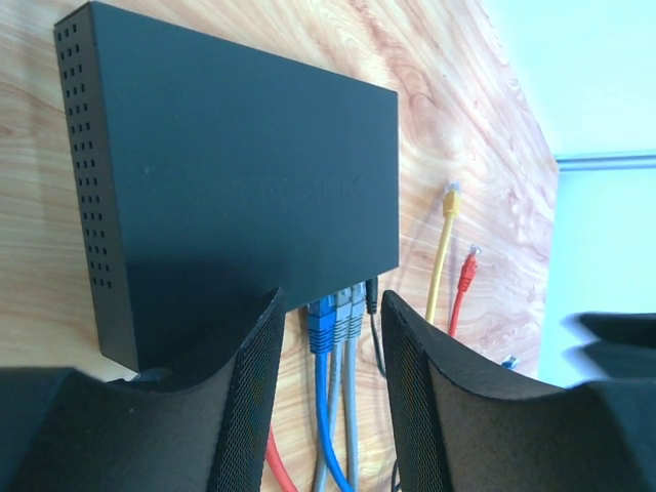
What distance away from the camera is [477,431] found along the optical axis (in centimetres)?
5.4

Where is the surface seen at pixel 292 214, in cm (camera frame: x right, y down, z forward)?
(-1.7, -1.4, 16.0)

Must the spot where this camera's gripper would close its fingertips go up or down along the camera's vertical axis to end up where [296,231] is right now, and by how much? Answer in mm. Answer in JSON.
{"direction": "up", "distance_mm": 28}

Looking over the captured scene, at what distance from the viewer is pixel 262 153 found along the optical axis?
0.144m

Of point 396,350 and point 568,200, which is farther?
point 568,200

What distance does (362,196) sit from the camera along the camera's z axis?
0.651ft

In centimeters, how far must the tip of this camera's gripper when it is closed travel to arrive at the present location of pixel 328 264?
3.5

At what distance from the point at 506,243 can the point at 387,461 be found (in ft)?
1.132

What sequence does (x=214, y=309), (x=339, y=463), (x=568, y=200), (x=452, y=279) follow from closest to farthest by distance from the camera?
(x=214, y=309)
(x=339, y=463)
(x=452, y=279)
(x=568, y=200)

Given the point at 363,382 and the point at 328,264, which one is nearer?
the point at 328,264

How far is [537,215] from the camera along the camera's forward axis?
690mm

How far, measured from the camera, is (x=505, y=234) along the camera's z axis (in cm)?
52.6

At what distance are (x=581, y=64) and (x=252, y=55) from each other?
19.95 inches

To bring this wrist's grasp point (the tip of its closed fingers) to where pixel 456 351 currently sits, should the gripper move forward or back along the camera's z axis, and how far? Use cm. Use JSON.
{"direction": "back", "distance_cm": 5.7}

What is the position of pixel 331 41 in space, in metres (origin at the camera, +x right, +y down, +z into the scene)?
(-0.002, -0.110, 0.210)

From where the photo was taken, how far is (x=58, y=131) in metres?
0.114

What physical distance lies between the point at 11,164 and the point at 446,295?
33.4 centimetres

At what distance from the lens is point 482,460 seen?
0.057 m

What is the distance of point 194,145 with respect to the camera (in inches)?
4.80

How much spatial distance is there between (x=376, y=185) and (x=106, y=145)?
0.133m

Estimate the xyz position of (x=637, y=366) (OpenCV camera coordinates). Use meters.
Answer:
(0.195, 0.076, 0.255)

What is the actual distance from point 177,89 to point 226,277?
0.060 metres

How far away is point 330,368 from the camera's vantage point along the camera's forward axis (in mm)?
219

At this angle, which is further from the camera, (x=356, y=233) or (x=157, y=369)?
(x=356, y=233)

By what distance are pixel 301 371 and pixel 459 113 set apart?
27.5 cm

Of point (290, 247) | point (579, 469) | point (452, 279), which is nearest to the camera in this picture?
point (579, 469)

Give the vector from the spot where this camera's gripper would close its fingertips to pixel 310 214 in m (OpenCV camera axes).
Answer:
(-0.009, -0.035, 0.019)
